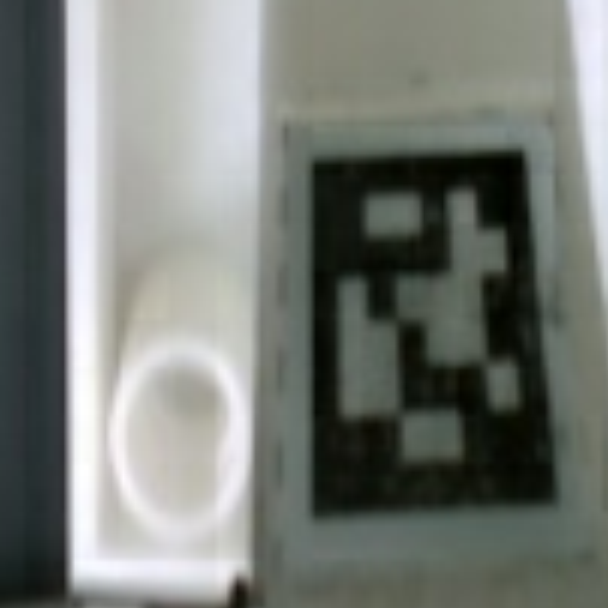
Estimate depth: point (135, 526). Approx. 235 mm
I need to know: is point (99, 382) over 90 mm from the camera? Yes
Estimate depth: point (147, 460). Approx. 231 mm
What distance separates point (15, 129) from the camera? Approx. 235 mm
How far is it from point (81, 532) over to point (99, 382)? Approx. 21 mm
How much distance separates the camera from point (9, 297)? Approx. 248 mm
